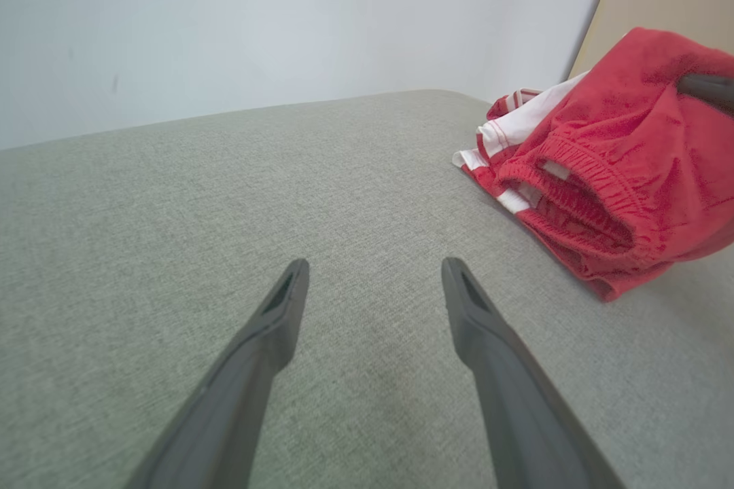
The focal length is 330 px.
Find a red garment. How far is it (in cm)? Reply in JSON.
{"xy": [681, 177], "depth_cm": 16.9}
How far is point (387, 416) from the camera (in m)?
0.123
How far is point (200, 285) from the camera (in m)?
0.149
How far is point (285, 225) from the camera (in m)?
0.192
